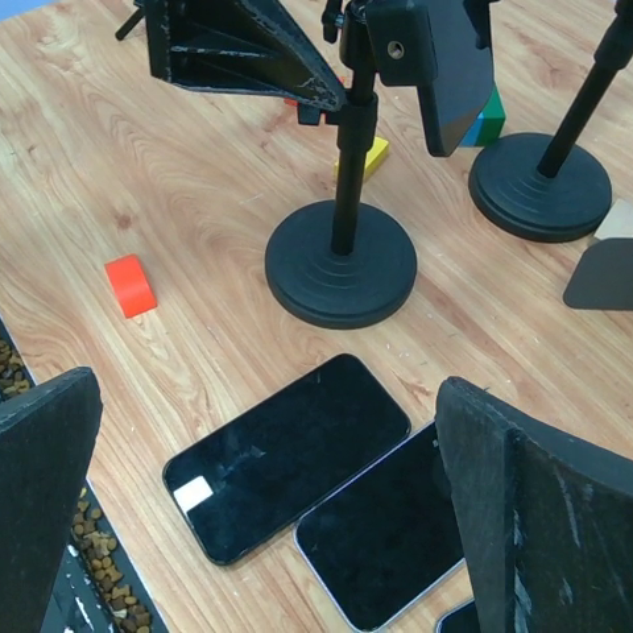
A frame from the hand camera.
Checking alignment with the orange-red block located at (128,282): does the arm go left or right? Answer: Left.
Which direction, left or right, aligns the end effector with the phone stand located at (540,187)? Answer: Right.
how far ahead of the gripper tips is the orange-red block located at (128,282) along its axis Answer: About 19.6 centimeters.
